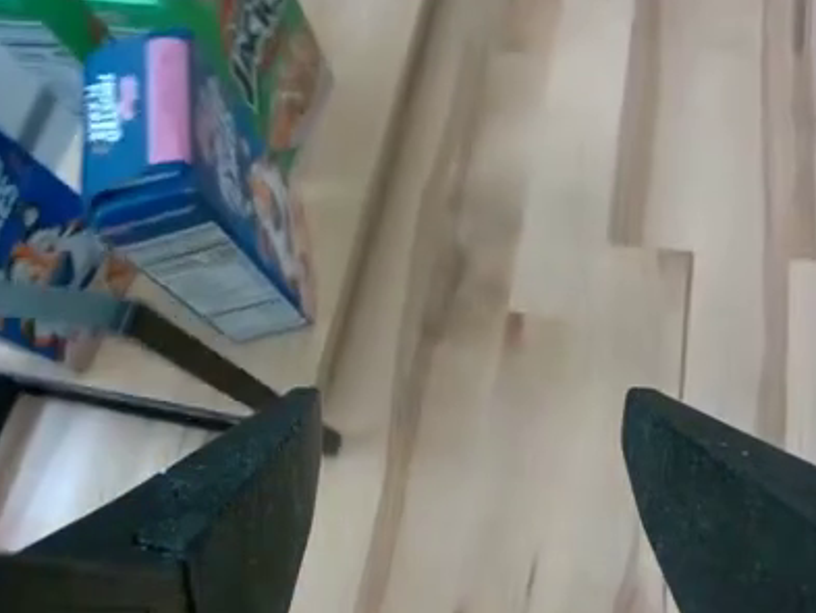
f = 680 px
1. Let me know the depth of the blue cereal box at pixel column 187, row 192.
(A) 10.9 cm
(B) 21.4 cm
(B)
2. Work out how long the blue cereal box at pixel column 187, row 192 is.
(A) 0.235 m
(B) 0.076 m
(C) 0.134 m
(C)
